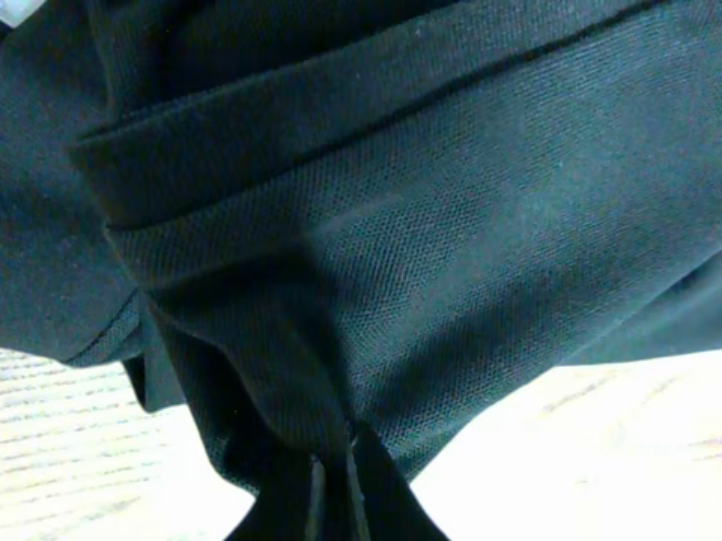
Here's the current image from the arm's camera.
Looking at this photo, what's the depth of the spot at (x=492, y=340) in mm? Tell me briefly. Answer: I'd say 130 mm.
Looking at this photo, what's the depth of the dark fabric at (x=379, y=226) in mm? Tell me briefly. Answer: I'd say 109 mm.
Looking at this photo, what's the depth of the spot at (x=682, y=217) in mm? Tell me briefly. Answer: I'd say 159 mm.
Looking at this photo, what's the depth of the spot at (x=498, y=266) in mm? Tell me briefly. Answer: I'd say 130 mm.
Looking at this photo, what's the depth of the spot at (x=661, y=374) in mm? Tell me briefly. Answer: I'd say 242 mm.
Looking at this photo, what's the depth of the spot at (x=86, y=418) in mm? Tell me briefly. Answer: I'd say 162 mm.
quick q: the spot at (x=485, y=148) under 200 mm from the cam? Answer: yes
